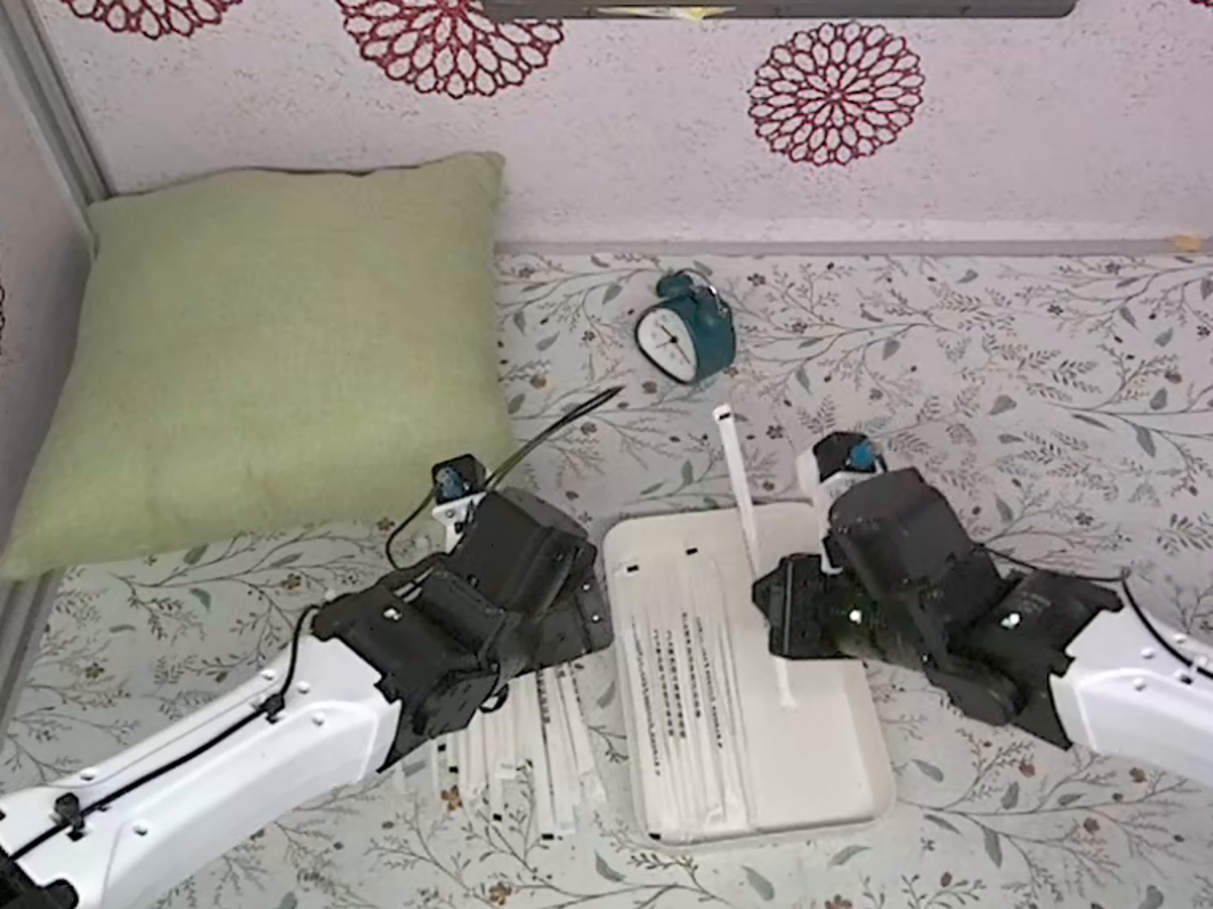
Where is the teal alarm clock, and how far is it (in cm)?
(688, 332), 108.2 cm
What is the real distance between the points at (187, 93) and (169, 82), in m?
0.020
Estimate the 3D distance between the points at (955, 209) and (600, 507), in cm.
51.9
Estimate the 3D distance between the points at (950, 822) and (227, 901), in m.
0.521
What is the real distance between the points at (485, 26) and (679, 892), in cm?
74.5
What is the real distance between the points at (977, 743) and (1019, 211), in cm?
59.5
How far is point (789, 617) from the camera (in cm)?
74.9
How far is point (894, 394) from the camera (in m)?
1.122
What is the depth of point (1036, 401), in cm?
112.1
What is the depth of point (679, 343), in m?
1.105
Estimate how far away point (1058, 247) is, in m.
1.262
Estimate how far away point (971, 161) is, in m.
1.220
